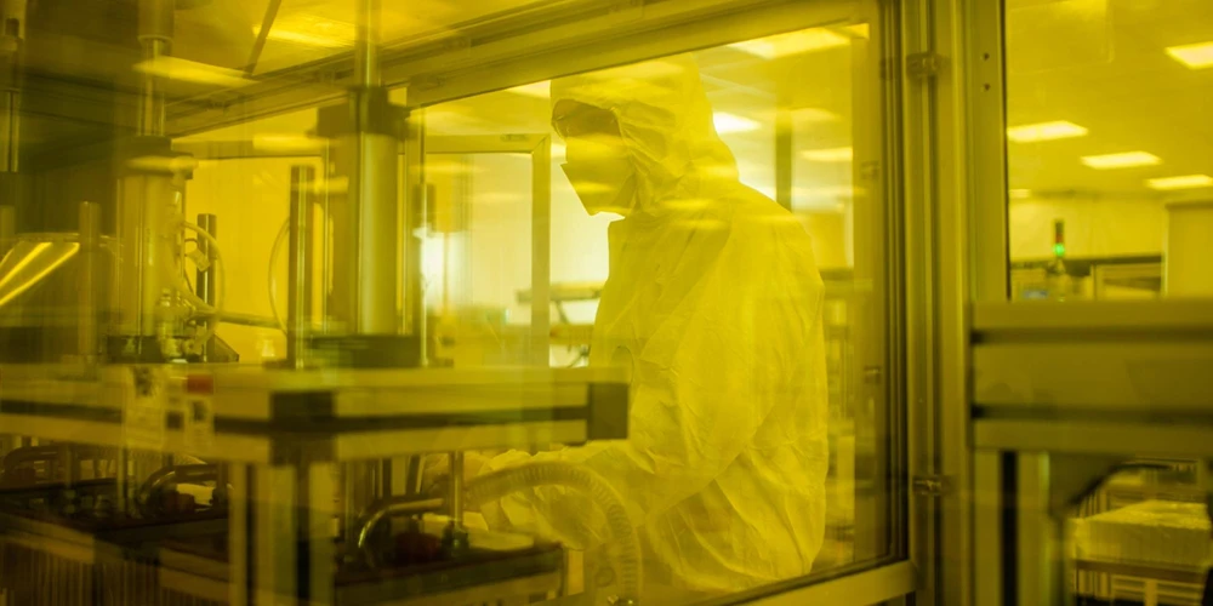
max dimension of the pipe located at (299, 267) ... 0.3 m
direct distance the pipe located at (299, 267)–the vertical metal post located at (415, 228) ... 0.2 m
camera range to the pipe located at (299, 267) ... 2.2 m
